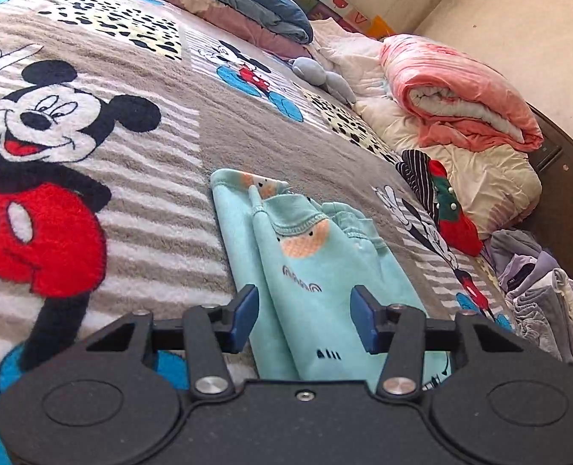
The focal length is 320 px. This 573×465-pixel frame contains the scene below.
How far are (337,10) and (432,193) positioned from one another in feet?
4.433

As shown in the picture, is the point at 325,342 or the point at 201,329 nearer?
the point at 201,329

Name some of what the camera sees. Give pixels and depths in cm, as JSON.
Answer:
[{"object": "plush grey-brown Mickey Mouse blanket", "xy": [228, 132], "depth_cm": 34.5}]

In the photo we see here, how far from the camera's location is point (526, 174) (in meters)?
0.825

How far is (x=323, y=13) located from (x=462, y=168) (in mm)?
1186

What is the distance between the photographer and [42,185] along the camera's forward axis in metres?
0.152

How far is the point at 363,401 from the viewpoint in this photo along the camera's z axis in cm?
5.5

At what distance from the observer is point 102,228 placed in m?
0.166

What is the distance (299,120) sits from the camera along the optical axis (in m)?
0.555

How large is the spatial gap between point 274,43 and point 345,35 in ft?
1.740

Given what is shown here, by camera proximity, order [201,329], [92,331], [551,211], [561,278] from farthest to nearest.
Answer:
[551,211]
[561,278]
[92,331]
[201,329]

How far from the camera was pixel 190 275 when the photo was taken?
18.5cm

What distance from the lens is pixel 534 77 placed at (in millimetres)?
1039

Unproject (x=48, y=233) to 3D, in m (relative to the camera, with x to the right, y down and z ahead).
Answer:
(-0.131, 0.002, 0.138)

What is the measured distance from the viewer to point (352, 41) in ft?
4.108

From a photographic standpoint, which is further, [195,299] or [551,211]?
[551,211]

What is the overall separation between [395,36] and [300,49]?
41.7 centimetres

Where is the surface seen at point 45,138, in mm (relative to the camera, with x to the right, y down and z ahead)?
(-178, -66, 175)
